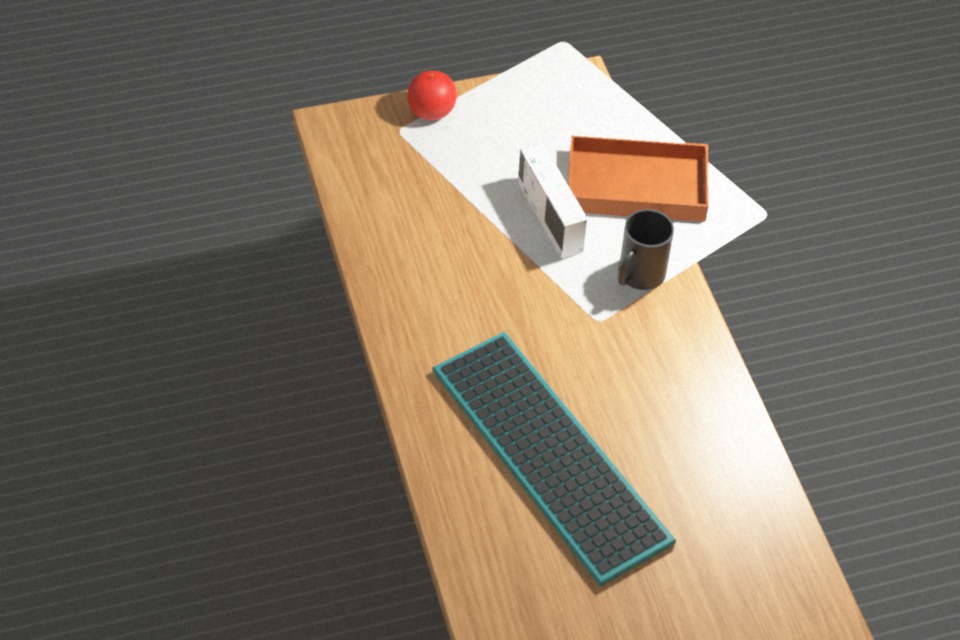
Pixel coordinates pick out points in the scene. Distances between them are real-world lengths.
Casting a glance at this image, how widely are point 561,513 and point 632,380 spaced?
0.894 feet

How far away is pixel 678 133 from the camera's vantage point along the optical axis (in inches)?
151.31

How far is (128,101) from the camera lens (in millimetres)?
3852

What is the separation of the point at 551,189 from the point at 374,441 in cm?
76.7

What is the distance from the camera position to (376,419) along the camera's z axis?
3347mm

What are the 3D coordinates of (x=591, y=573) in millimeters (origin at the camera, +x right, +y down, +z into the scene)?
(153, 348, 2420)

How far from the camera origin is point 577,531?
2452 millimetres

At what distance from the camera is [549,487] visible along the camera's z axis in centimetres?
249.9

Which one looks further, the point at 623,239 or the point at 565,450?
the point at 623,239

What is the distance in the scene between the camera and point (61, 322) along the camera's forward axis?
136.52 inches

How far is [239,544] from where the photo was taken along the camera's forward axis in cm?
316.8

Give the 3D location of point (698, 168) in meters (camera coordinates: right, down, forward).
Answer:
(0.361, -0.250, 2.908)

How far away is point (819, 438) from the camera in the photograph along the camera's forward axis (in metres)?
3.352

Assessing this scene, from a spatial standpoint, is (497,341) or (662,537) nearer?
(662,537)

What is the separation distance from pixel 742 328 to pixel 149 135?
1.332m

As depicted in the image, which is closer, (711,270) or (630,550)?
(630,550)

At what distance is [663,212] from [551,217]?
0.633 feet
